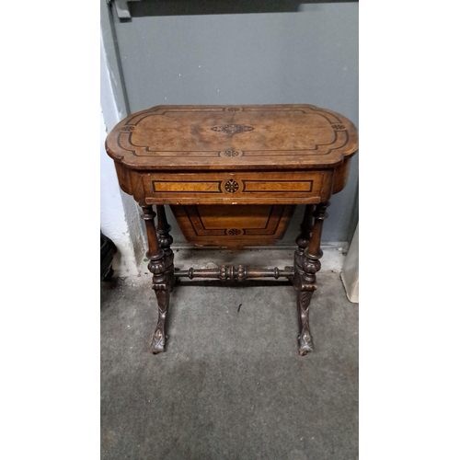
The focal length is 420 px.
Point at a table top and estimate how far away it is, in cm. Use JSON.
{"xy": [233, 137], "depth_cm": 102.9}
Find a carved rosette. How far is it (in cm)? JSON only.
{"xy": [232, 129], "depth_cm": 106.1}
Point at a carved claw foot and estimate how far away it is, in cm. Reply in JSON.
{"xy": [304, 322], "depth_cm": 131.3}
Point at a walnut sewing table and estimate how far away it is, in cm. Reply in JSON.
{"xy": [233, 186], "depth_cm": 98.1}
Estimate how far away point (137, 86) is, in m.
1.283
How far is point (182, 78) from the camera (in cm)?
126.8
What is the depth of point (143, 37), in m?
1.205
